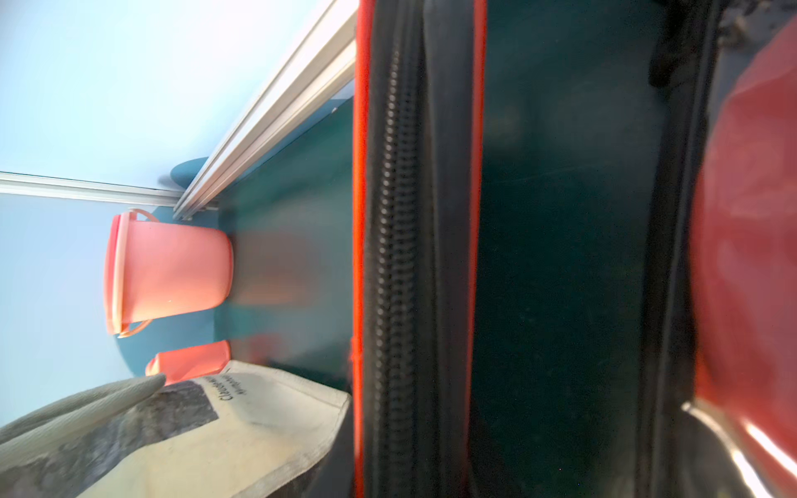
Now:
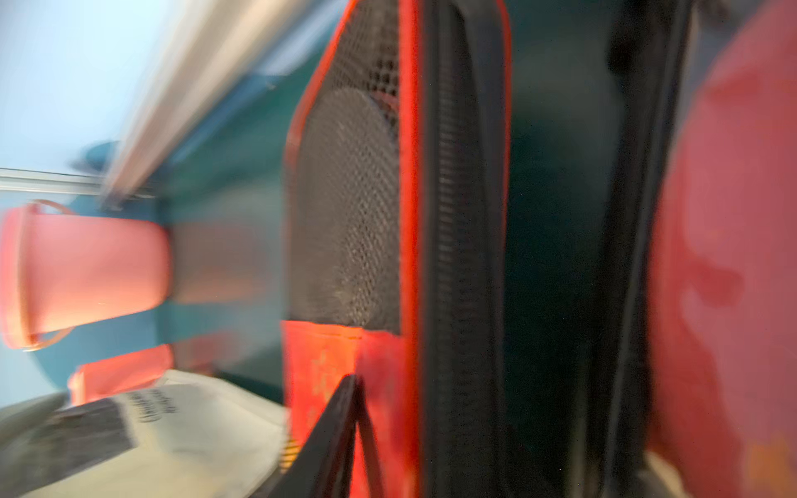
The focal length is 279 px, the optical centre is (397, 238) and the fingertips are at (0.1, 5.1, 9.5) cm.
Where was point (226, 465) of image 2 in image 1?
[293, 438]
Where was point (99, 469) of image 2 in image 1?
[193, 433]
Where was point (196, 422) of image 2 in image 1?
[264, 402]
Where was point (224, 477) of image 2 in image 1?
[293, 447]
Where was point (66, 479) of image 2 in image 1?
[169, 439]
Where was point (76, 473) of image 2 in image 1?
[176, 435]
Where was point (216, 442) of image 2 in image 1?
[283, 419]
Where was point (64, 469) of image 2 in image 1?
[167, 431]
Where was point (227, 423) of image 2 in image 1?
[289, 404]
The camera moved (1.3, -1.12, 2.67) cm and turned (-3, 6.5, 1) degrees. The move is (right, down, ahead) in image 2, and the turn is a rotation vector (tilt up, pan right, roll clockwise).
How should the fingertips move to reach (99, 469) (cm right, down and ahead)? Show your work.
In image 1: (193, 433)
Lens distortion: small
Corrected for the turn = (193, 433) rotated by (3, -6.5, -1) degrees = (153, 433)
Disparity in x = 153 − 99 = 54 px
Pixels from centre = 153 − 397 = -244 px
Depth = (focal length × move right − pixels from centre × move ahead) ÷ disparity = (279 × 1.3 − (-244) × 2.67) ÷ 54 = (362.7 − (-651.48)) ÷ 54 = 1014.18 ÷ 54 = 18.8 cm
Right of the camera ≈ -20.0 cm
Down from the camera ≈ 14.5 cm
From the fingertips = (right, down, depth) − fingertips = (-20.0, 14.5, 18.8) − (0.1, 5.1, 9.5) = (-20.1, 9.4, 9.3) cm
Between the fingers? no
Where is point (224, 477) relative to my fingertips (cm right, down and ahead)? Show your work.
In image 1: (293, 447)
Lens distortion: small
Corrected for the turn = (293, 447) rotated by (3, -6.5, -1) degrees = (264, 436)
Disparity in y = 436 − 477 = -41 px
Pixels from centre = 436 − 238 = 198 px
Depth = (focal length × move down − pixels from centre × move ahead) ÷ disparity = (279 × (-1.12) − 198 × 2.67) ÷ (-41) = (-312.48 − 528.66) ÷ (-41) = -841.14 ÷ (-41) = 20.5 cm
Right of the camera ≈ -12.7 cm
Down from the camera ≈ 16.4 cm
From the fingertips = (right, down, depth) − fingertips = (-12.7, 16.4, 20.5) − (0.1, 5.1, 9.5) = (-12.8, 11.3, 11.0) cm
Between the fingers? no
